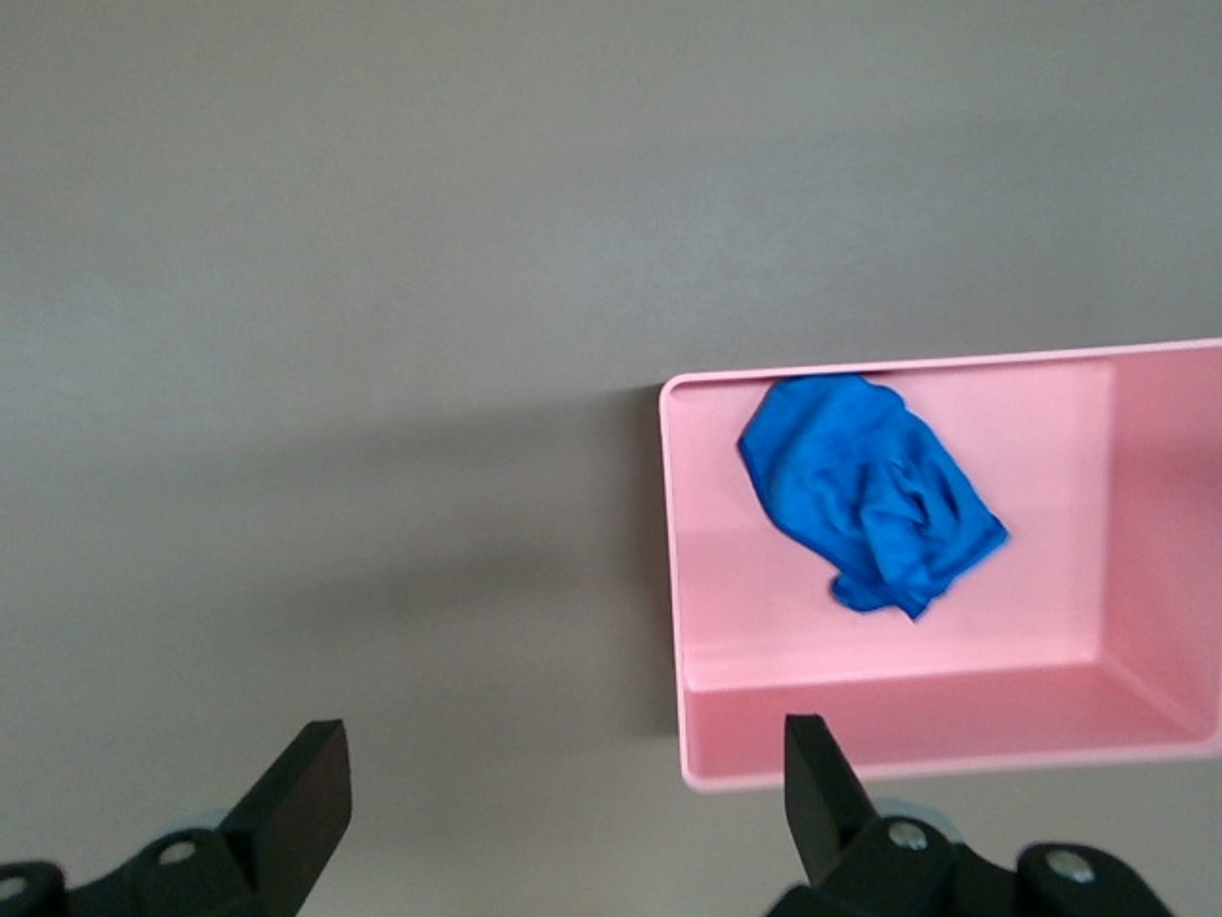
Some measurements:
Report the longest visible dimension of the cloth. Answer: It measures roughly 0.173m.
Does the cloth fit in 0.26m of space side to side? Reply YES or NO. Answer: YES
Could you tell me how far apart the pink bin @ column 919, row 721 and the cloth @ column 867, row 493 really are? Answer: About 0.152m, straight-line.
